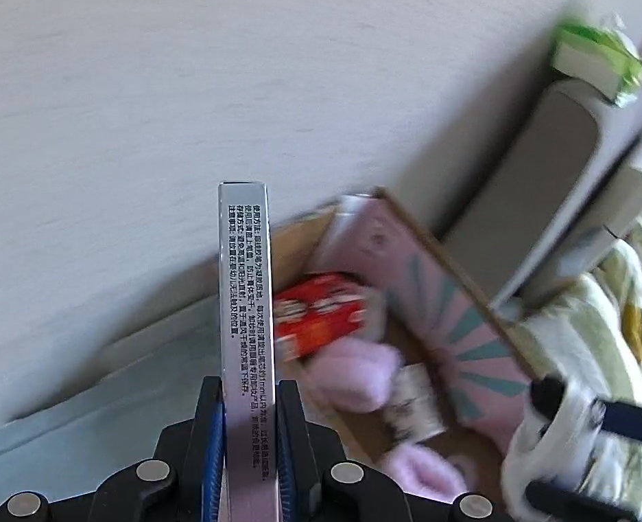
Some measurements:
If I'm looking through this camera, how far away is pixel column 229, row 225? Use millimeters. 113 millimeters.
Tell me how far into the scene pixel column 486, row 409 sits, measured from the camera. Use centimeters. 35.1 centimeters.
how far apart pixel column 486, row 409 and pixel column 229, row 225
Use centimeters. 33.2 centimeters.
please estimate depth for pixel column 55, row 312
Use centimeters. 24.8 centimeters.
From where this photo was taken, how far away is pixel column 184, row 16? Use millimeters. 166 millimeters.
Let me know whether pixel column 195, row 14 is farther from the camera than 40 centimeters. No.
